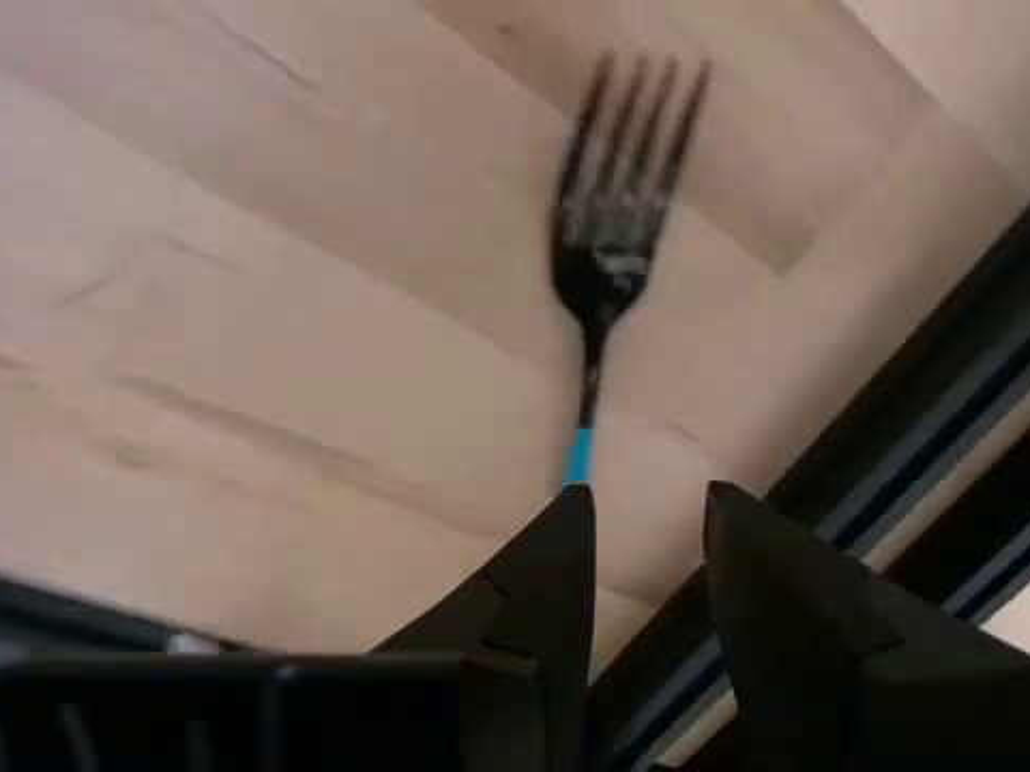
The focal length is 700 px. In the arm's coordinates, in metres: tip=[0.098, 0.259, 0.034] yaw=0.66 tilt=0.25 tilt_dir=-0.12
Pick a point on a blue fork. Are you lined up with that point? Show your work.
Blue fork: pixel (601, 236)
Spot straight below the gripper: (603, 371)
Gap right in the picture ~ -0.001 m
Gap up in the picture ~ 0.028 m
Picture right, in the arm's axes = (cos(yaw), sin(yaw)) = (cos(0.66), sin(0.66)) = (0.790, 0.613)
Picture up, in the arm's axes = (-sin(yaw), cos(yaw)) = (-0.613, 0.790)
Move = gap right * picture right + gap up * picture up = -0.001 * (0.790, 0.613) + 0.028 * (-0.613, 0.790) = (-0.018, 0.022) m
Target = tip + move = (0.098, 0.259) + (-0.018, 0.022) = (0.080, 0.281) m
Length of the move = sqrt((-0.018)**2 + 0.022**2) = 0.028 m
Lined up (within 0.02 m)? 0.028 >= 0.02, so no
